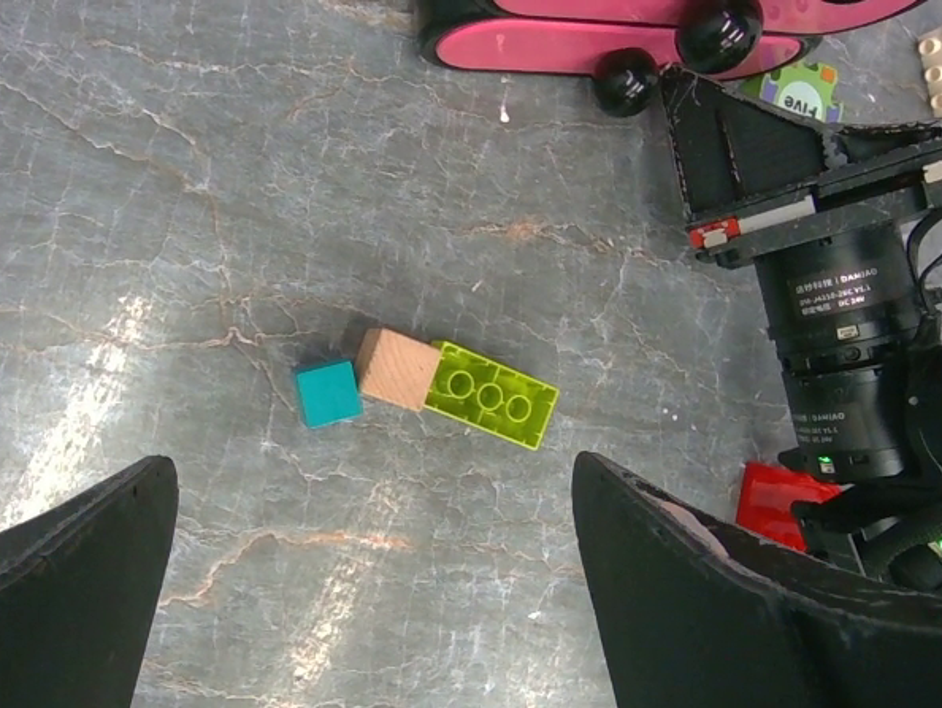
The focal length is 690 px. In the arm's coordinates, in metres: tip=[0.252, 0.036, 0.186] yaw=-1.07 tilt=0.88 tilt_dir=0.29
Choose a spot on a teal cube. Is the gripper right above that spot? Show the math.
Teal cube: pixel (325, 381)
Where the gripper would land: (283, 412)
Gap right in the picture: about 0.016 m
Gap up in the picture: about 0.015 m
Picture right, in the arm's axes = (cos(yaw), sin(yaw)) = (cos(-1.07), sin(-1.07)) = (0.480, -0.877)
Picture up, in the arm's axes = (-sin(yaw), cos(yaw)) = (0.877, 0.480)
Move = gap right * picture right + gap up * picture up = 0.016 * (0.480, -0.877) + 0.015 * (0.877, 0.480) = (0.021, -0.007) m
Target = tip + move = (0.252, 0.036) + (0.021, -0.007) = (0.273, 0.029) m
Distance to move = sqrt(0.021^2 + (-0.007)^2) = 0.022 m
Lined up (within 0.02 m)? 0.022 >= 0.02, so no
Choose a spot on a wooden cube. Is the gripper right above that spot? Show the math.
Wooden cube: pixel (395, 361)
Where the gripper would land: (283, 412)
Gap right in the picture: about 0.046 m
Gap up in the picture: about 0.024 m
Picture right, in the arm's axes = (cos(yaw), sin(yaw)) = (cos(-1.07), sin(-1.07)) = (0.480, -0.877)
Picture up, in the arm's axes = (-sin(yaw), cos(yaw)) = (0.877, 0.480)
Move = gap right * picture right + gap up * picture up = 0.046 * (0.480, -0.877) + 0.024 * (0.877, 0.480) = (0.043, -0.029) m
Target = tip + move = (0.252, 0.036) + (0.043, -0.029) = (0.295, 0.007) m
Distance to move = sqrt(0.043^2 + (-0.029)^2) = 0.052 m
Lined up (within 0.02 m)? 0.052 >= 0.02, so no
